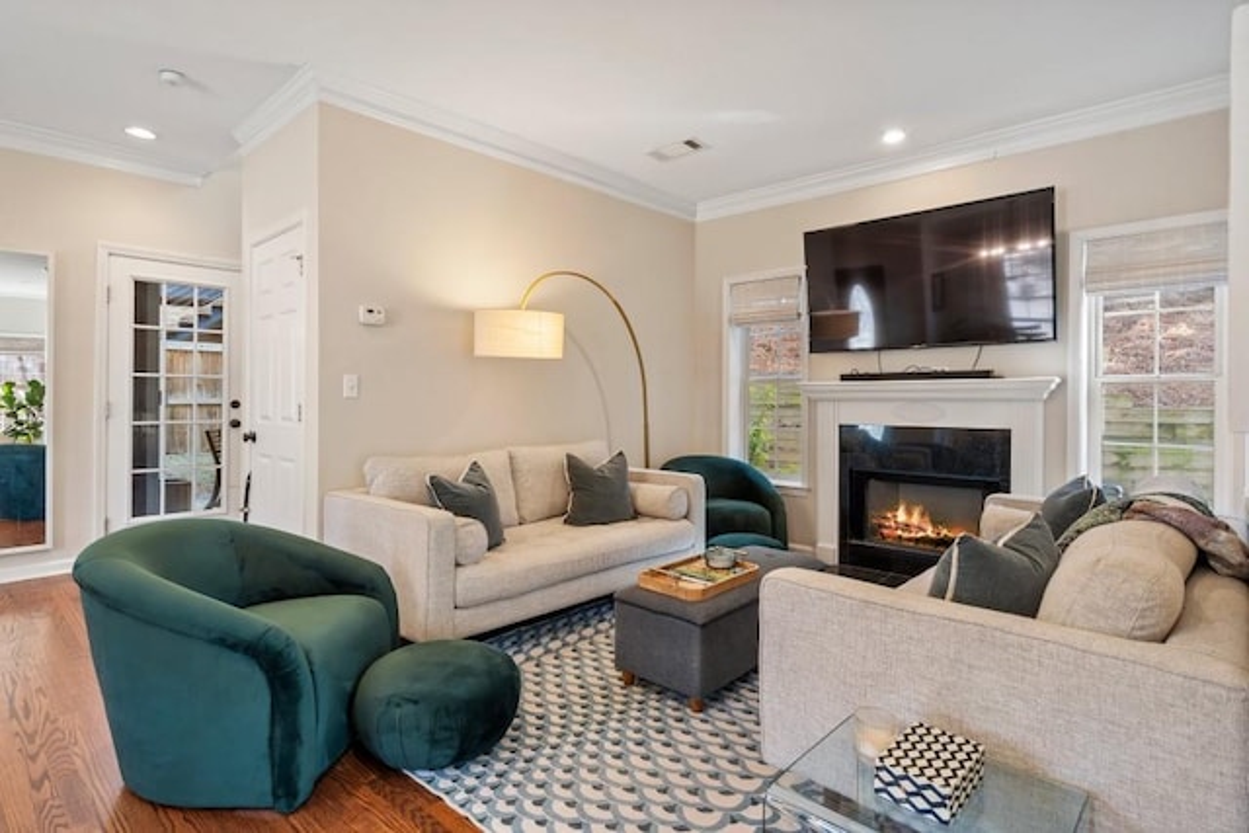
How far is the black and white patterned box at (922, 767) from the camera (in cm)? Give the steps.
Endpoints: (881, 752), (977, 789)
True size ≈ 20.6 cm
Size in pixels = √((977 - 881)² + (789 - 752)²) = 103 px
Focal length ≈ 660 px
Distance = focal length × true size / size in pixels = 660 × 20.6 / 103 = 132.0 cm
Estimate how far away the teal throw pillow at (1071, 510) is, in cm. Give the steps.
Endpoints: (1046, 524), (1096, 484)
True size ≈ 22.4 cm
Size in pixels = √((1096 - 1046)² + (524 - 484)²) = 64 px
Distance = focal length × true size / size in pixels = 660 × 22.4 / 64 = 231.0 cm
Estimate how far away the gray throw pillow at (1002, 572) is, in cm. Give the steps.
Endpoints: (935, 565), (1057, 565)
True size ≈ 29.5 cm
Size in pixels = 1057 - 935 = 122 px
Distance = focal length × true size / size in pixels = 660 × 29.5 / 122 = 159.6 cm
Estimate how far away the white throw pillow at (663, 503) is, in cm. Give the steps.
Endpoints: (631, 498), (688, 503)
True size ≈ 34.4 cm
Size in pixels = √((688 - 631)² + (503 - 498)²) = 57 px
Distance = focal length × true size / size in pixels = 660 × 34.4 / 57 = 398.3 cm
